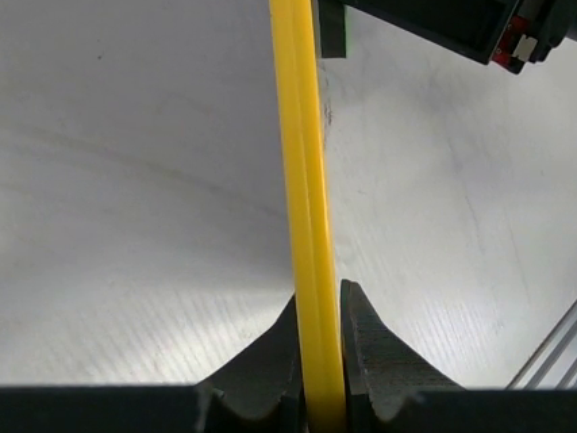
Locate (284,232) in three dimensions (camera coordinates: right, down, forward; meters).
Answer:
(-0.002, 0.008, 0.270)

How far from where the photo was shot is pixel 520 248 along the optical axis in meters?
0.393

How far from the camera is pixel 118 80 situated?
0.228m

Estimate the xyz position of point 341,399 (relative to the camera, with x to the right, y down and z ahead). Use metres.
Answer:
(0.008, 0.027, 0.078)

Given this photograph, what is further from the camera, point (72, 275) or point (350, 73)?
point (350, 73)

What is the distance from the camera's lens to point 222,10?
0.255 m

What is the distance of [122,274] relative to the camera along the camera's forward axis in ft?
0.743

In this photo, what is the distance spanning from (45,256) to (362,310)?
14.4 cm

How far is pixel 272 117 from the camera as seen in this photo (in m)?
0.268

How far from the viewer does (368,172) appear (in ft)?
0.990

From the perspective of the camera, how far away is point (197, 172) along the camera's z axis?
246 mm

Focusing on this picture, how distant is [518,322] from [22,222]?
34.1cm

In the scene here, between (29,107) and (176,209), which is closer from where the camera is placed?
(29,107)

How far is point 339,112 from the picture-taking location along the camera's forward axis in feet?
0.955

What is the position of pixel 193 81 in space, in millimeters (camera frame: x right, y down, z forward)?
(-42, -61, 246)

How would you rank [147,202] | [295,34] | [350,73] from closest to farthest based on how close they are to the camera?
1. [295,34]
2. [147,202]
3. [350,73]

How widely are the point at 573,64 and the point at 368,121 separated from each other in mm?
264

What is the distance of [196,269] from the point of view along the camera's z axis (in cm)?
24.5

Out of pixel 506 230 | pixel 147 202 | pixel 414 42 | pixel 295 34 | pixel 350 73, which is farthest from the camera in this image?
pixel 506 230

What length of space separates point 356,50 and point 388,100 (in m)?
0.035

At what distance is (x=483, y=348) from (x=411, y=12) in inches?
9.84

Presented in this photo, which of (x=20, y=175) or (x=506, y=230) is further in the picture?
(x=506, y=230)

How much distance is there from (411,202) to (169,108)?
0.156 meters
